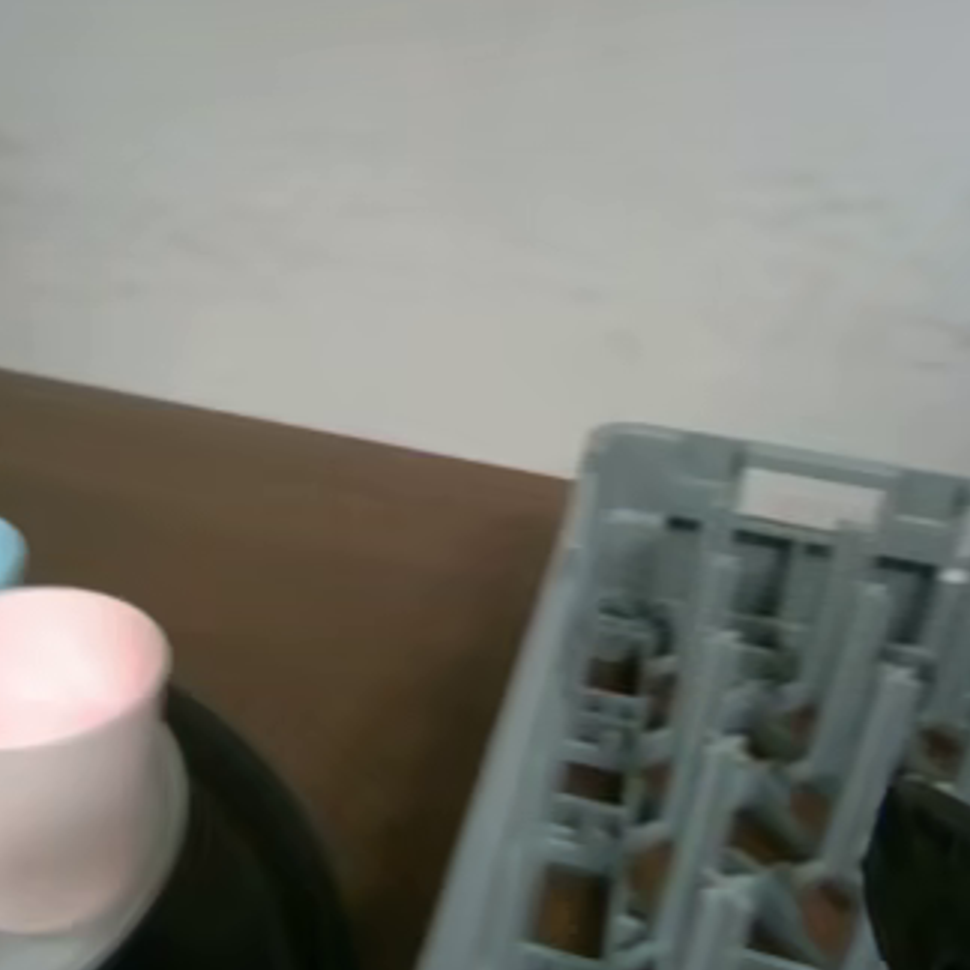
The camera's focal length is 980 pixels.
1. If a curtain were drawn across the photo starting from the left edge, would the round black tray at <238, 944> be hidden before the centre is?
Options: no | yes
yes
2. Measuring x from the photo's centre, increasing to the right, is the round black tray at <238, 944>'s horizontal error negative or positive?
Options: negative | positive
negative
